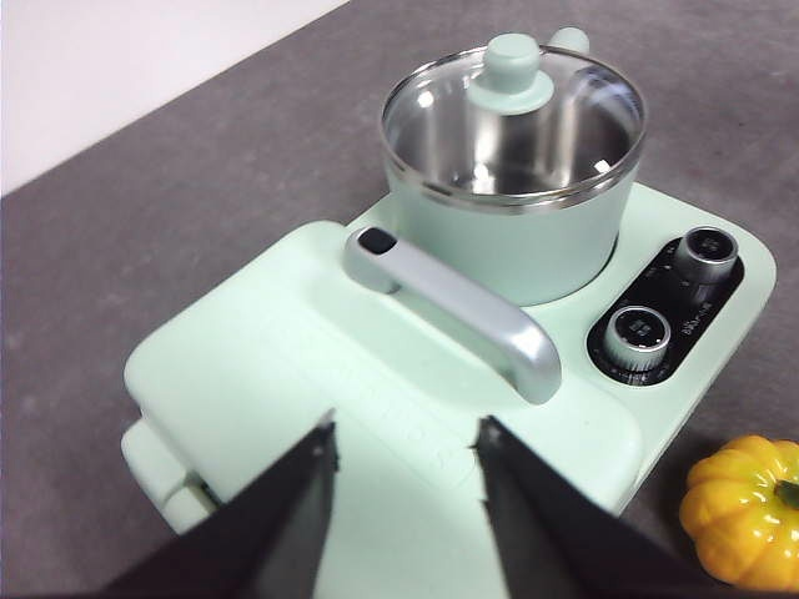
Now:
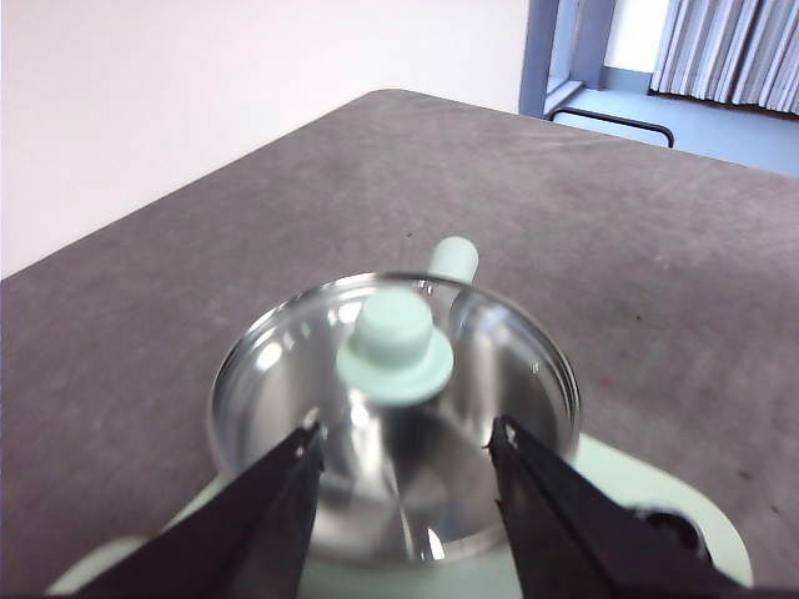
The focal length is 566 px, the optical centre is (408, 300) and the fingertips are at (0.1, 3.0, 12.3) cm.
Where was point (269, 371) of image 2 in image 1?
[425, 110]
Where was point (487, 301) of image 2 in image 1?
[588, 67]
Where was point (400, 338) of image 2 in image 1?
[515, 62]
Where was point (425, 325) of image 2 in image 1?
[534, 57]
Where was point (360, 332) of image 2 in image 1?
[487, 61]
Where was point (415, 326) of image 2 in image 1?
[526, 56]
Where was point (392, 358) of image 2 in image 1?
[508, 83]
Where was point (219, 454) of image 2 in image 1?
[389, 171]
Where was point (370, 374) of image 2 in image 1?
[491, 96]
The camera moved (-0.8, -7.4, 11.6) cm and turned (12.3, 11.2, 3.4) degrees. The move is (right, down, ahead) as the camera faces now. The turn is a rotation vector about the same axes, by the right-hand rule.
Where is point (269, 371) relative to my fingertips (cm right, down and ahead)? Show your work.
Match in image 1: (425, 110)
Lens distortion: small
With the camera's turn undone = (425, 110) rotated by (-12.3, -11.2, -3.4) degrees = (307, 239)
Shift in y = 239 - 371 = -132 px
Pixels from centre = 239 - 300 = -61 px
Depth = (focal length * move down - pixels from centre * move ahead) / shift = (566 * (-7.4) - (-61) * 11.6) / (-132) = (-4188.4 - (-707.6)) / (-132) = -3480.8 / (-132) = 26.4 cm
Right of the camera = (x - centre x) * depth / focal length = (269 - 408) * 26.4 / 566 = -6.5 cm
Down from the camera = (y - centre y) * depth / focal length = (371 - 300) * 26.4 / 566 = 3.3 cm
Offset = (right, down, depth) - fingertips = (-6.5, 3.3, 26.4) - (0.1, 3.0, 12.3) = (-6.6, 0.3, 14.1) cm
Would closing now pinch that exact spot? no
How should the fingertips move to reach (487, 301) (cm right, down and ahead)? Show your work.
Match in image 1: (588, 67)
Lens distortion: small
With the camera's turn undone = (588, 67) rotated by (-12.3, -11.2, -3.4) degrees = (455, 200)
Shift in y = 200 - 301 = -101 px
Pixels from centre = 200 - 300 = -100 px
Depth = (focal length * move down - pixels from centre * move ahead) / shift = (566 * (-7.4) - (-100) * 11.6) / (-101) = (-4188.4 - (-1160)) / (-101) = -3028.4 / (-101) = 30.0 cm
Right of the camera = (x - centre x) * depth / focal length = (487 - 408) * 30.0 / 566 = 4.2 cm
Down from the camera = (y - centre y) * depth / focal length = (301 - 300) * 30.0 / 566 = 0.1 cm
Offset = (right, down, depth) - fingertips = (4.2, 0.1, 30.0) - (0.1, 3.0, 12.3) = (4.1, -2.9, 17.7) cm
Would closing now pinch that exact spot? no
